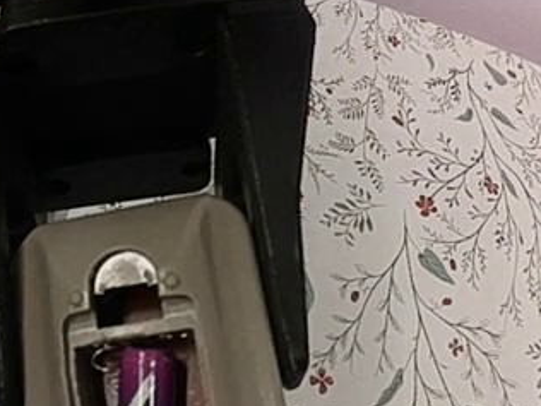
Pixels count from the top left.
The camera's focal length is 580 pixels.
**distance camera the surface at column 531, row 88
A rough figure will do.**
22 inches

**Can you tell if the surface at column 142, row 286 is closer to the camera than the surface at column 338, row 62?**
Yes

**what's the real distance the surface at column 338, row 62 to the surface at column 211, row 274
A rough figure will do.**
16 inches

**Could you work out the distance between the surface at column 531, row 88 and the surface at column 386, row 168? A rough figure will do.**
9 inches

**How far back from the lens is the surface at column 211, row 274? A rough figure will do.**
4 inches

